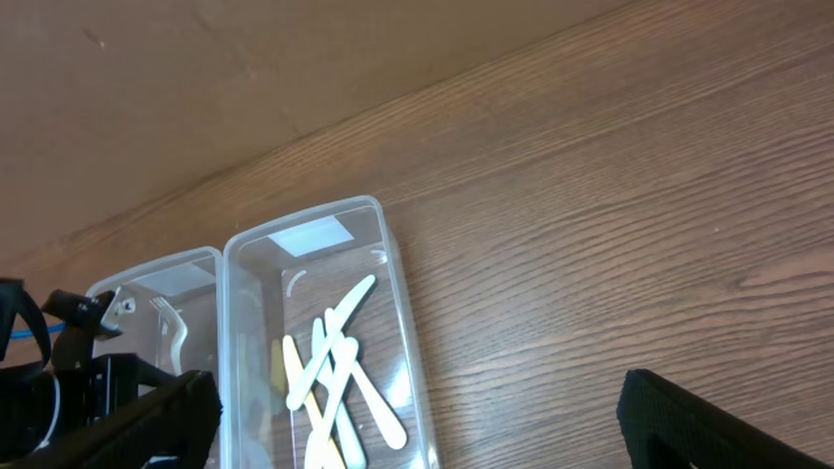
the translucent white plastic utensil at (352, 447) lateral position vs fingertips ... Left: 6.5 centimetres
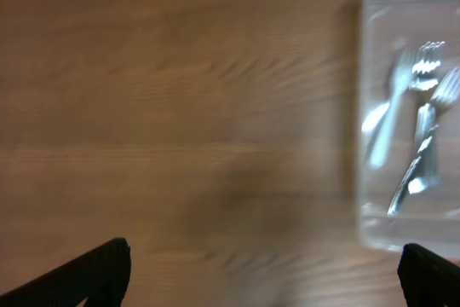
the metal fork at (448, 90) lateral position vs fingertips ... Right: 24.4 centimetres
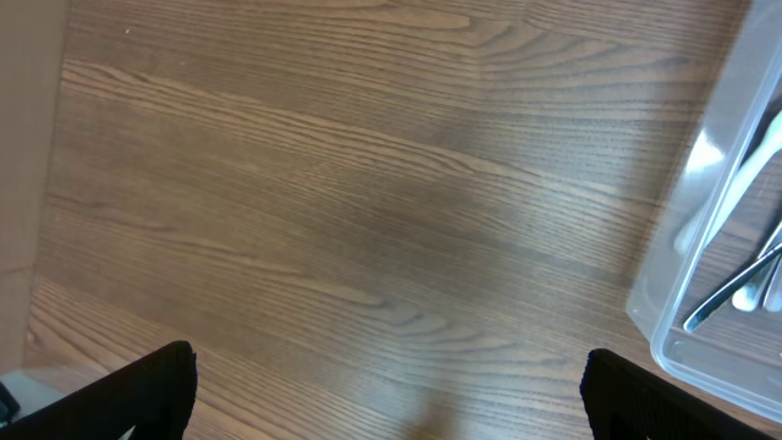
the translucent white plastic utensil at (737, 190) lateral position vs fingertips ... Right: 29.0 centimetres
